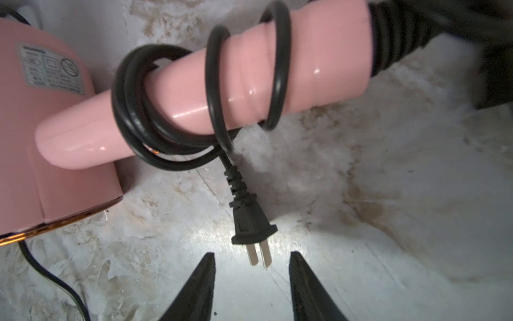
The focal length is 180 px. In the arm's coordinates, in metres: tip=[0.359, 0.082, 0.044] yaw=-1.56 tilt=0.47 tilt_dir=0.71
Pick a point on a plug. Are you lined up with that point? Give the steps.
Plug: pixel (249, 219)
Spot straight below the gripper: (261, 246)
Error right in the picture ≈ -0.006 m
Error up in the picture ≈ 0.017 m
Picture right, in the arm's axes = (cos(yaw), sin(yaw)) = (cos(-1.56), sin(-1.56)) = (0.011, -1.000)
Picture up, in the arm's axes = (-sin(yaw), cos(yaw)) = (1.000, 0.011)
Move = error right × picture right + error up × picture up = -0.006 × (0.011, -1.000) + 0.017 × (1.000, 0.011) = (0.017, 0.006) m
Goal = tip + move = (0.359, 0.082) + (0.017, 0.006) = (0.376, 0.088) m
Length of the move = √(0.017² + 0.006²) = 0.018 m
Lined up (within 0.02 m)? 0.018 < 0.02, so yes
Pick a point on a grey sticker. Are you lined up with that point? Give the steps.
Grey sticker: pixel (51, 68)
Spot straight below the gripper: (261, 246)
Error right in the picture ≈ -0.128 m
Error up in the picture ≈ 0.100 m
Picture right, in the arm's axes = (cos(yaw), sin(yaw)) = (cos(-1.56), sin(-1.56)) = (0.011, -1.000)
Picture up, in the arm's axes = (-sin(yaw), cos(yaw)) = (1.000, 0.011)
Move = error right × picture right + error up × picture up = -0.128 × (0.011, -1.000) + 0.100 × (1.000, 0.011) = (0.099, 0.129) m
Goal = tip + move = (0.359, 0.082) + (0.099, 0.129) = (0.458, 0.211) m
Length of the move = √(0.099² + 0.129²) = 0.163 m
Lined up (within 0.02 m)? 0.163 ≥ 0.02, so no
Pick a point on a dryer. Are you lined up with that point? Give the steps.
Dryer: pixel (55, 125)
Spot straight below the gripper: (261, 246)
Error right in the picture ≈ -0.104 m
Error up in the picture ≈ 0.067 m
Picture right, in the arm's axes = (cos(yaw), sin(yaw)) = (cos(-1.56), sin(-1.56)) = (0.011, -1.000)
Picture up, in the arm's axes = (-sin(yaw), cos(yaw)) = (1.000, 0.011)
Move = error right × picture right + error up × picture up = -0.104 × (0.011, -1.000) + 0.067 × (1.000, 0.011) = (0.066, 0.105) m
Goal = tip + move = (0.359, 0.082) + (0.066, 0.105) = (0.425, 0.187) m
Length of the move = √(0.066² + 0.105²) = 0.124 m
Lined up (within 0.02 m)? 0.124 ≥ 0.02, so no
